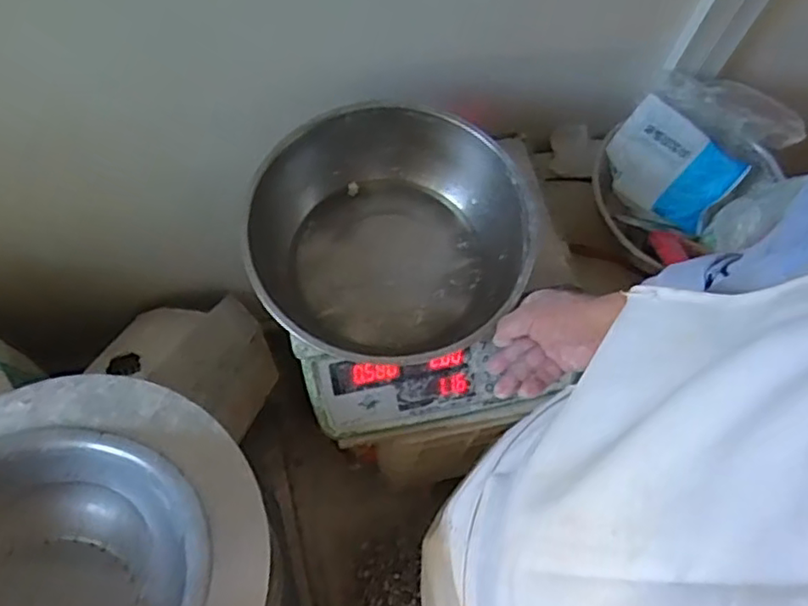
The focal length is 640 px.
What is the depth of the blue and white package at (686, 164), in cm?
82.7
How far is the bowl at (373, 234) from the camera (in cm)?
68.0
